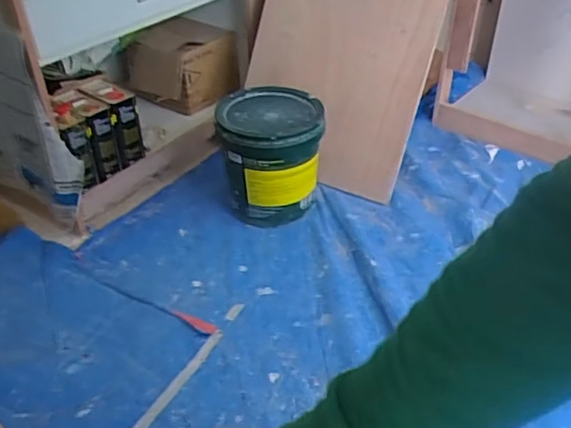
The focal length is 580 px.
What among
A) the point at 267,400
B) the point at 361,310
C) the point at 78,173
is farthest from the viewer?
the point at 78,173

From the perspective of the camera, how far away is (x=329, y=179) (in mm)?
1833

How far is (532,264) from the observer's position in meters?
0.294

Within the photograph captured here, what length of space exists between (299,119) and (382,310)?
1.783ft

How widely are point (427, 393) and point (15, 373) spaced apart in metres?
1.202

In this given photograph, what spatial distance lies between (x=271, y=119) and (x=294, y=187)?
0.195m

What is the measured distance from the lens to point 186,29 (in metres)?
2.071

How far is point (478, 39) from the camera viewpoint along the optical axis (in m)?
1.989

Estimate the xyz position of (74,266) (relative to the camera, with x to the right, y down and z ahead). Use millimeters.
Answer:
(-569, 143, 1591)

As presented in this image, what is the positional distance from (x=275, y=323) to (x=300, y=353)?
4.50 inches

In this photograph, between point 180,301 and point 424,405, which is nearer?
point 424,405

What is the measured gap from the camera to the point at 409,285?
1469mm

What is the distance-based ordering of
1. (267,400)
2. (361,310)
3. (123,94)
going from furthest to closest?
(123,94), (361,310), (267,400)

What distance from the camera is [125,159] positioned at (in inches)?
70.75

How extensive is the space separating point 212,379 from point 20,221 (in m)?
0.887

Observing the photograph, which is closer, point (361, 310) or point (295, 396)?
point (295, 396)

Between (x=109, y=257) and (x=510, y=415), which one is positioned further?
(x=109, y=257)

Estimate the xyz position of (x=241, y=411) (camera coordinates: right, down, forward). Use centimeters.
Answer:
(-8.9, 40.7, 120.0)

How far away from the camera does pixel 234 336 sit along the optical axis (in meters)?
1.386

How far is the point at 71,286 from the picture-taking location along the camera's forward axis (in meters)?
1.528

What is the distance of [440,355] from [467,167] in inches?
63.92

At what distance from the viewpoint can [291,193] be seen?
5.293 ft

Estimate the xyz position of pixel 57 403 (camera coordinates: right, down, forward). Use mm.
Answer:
(-481, 401, 1251)
